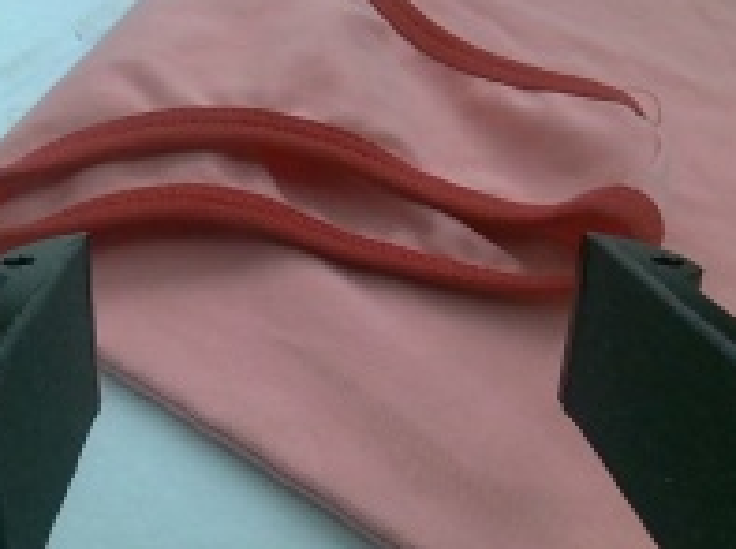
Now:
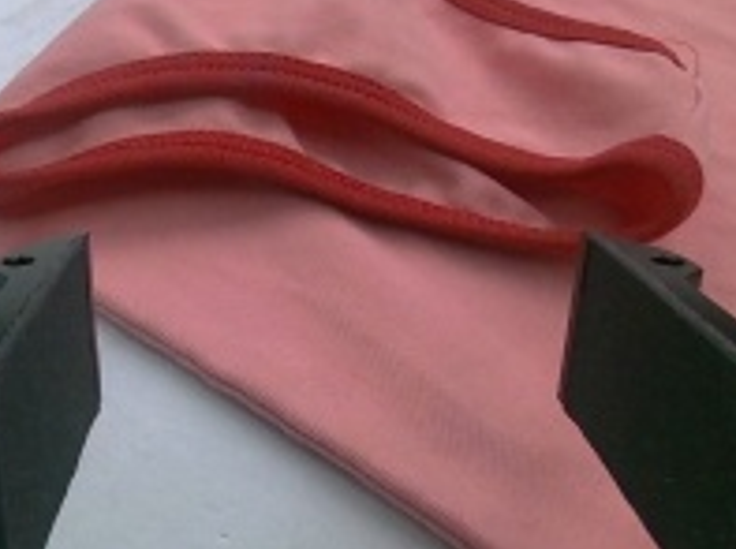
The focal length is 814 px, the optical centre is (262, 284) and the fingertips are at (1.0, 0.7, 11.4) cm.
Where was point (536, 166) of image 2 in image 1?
[507, 212]
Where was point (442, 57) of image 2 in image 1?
[417, 108]
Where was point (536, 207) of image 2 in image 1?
[508, 252]
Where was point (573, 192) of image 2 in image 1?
[543, 237]
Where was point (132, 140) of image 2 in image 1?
[121, 193]
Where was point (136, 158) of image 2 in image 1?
[125, 211]
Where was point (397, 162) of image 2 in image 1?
[376, 211]
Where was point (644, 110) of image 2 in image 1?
[608, 158]
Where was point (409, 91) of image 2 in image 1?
[385, 142]
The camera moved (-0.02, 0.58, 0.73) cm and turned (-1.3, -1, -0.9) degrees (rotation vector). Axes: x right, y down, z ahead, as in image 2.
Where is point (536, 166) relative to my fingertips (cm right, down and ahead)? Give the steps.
In image 1: (507, 212)
Lens distortion: small
Without the rotation = (507, 212) rotated by (1.3, 1, 0.9) degrees = (524, 197)
Disparity in y = 197 − 166 = 31 px
Pixels from centre = 197 − 284 = -87 px
Depth = (focal length × move down − pixels from centre × move ahead) ÷ disparity = (814 × 0.58 − (-87) × 0.73) ÷ 31 = (472.12 − (-63.51)) ÷ 31 = 535.63 ÷ 31 = 17.3 cm
Right of the camera = (x − centre x) × depth ÷ focal length = (536 − 262) × 17.3 ÷ 814 = 5.8 cm
Down from the camera = (y − centre y) × depth ÷ focal length = (166 − 284) × 17.3 ÷ 814 = -2.5 cm
Offset = (right, down, depth) − fingertips = (5.8, -2.5, 17.3) − (1.0, 0.7, 11.4) = (4.8, -3.2, 5.9) cm
Would closing now pinch that exact spot? no
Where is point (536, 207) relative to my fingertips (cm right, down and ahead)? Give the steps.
In image 1: (508, 252)
Lens distortion: small
Without the rotation = (508, 252) rotated by (1.3, 1, 0.9) degrees = (524, 237)
Disparity in y = 237 − 207 = 30 px
Pixels from centre = 237 − 284 = -47 px
Depth = (focal length × move down − pixels from centre × move ahead) ÷ disparity = (814 × 0.58 − (-47) × 0.73) ÷ 30 = (472.12 − (-34.31)) ÷ 30 = 506.43 ÷ 30 = 16.9 cm
Right of the camera = (x − centre x) × depth ÷ focal length = (536 − 262) × 16.9 ÷ 814 = 5.7 cm
Down from the camera = (y − centre y) × depth ÷ focal length = (207 − 284) × 16.9 ÷ 814 = -1.6 cm
Offset = (right, down, depth) − fingertips = (5.7, -1.6, 16.9) − (1.0, 0.7, 11.4) = (4.7, -2.3, 5.5) cm
Would closing now pinch that exact spot? no
